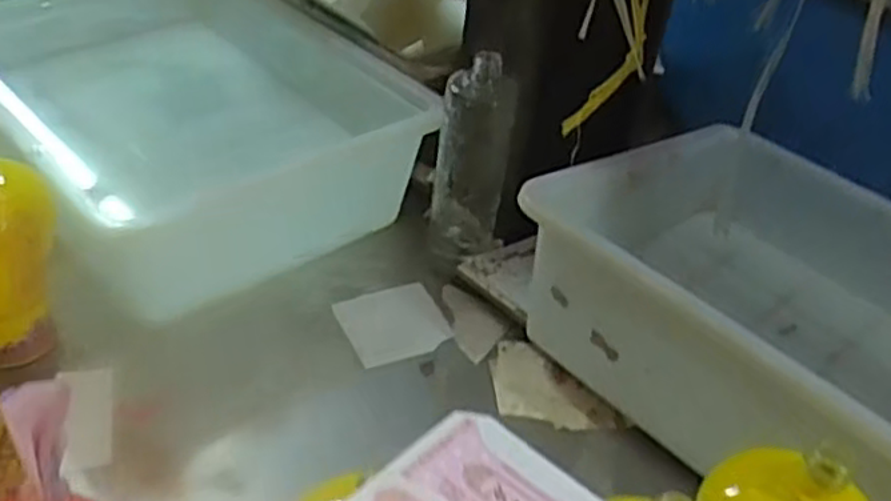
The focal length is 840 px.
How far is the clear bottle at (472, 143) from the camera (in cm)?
87.9
